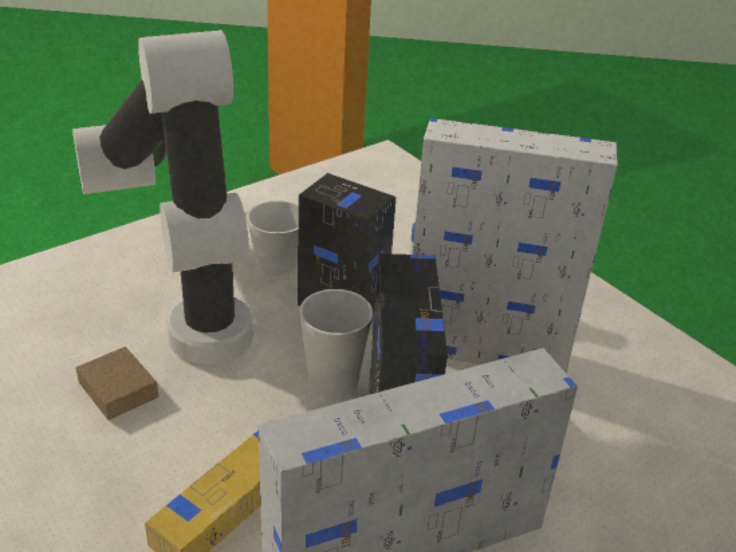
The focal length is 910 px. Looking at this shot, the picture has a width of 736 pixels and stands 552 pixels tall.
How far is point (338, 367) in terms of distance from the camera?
1019mm

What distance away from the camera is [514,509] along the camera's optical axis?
881mm

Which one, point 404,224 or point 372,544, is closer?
point 372,544

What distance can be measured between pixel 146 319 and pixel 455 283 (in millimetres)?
397

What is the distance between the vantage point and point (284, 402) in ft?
3.433

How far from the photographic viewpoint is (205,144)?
0.973 metres

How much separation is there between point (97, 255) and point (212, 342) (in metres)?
0.290

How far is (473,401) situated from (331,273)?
386mm

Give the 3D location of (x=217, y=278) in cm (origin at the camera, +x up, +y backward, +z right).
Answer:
(-0.2, -104.3, -17.2)

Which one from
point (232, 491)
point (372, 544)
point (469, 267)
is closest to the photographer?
point (372, 544)

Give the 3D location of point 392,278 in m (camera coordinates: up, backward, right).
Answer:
(-0.002, -0.932, 0.025)

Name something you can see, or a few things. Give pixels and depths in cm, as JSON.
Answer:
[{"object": "box", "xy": [342, 236], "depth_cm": 108.7}, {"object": "cup", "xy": [274, 245], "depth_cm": 120.3}]

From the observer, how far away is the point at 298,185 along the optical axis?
4.710ft

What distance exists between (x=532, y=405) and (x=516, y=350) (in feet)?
0.983

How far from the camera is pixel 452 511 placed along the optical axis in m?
0.839

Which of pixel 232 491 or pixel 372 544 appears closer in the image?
pixel 372 544

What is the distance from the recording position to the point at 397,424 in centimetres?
75.7

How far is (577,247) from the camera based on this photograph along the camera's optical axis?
99.4 cm
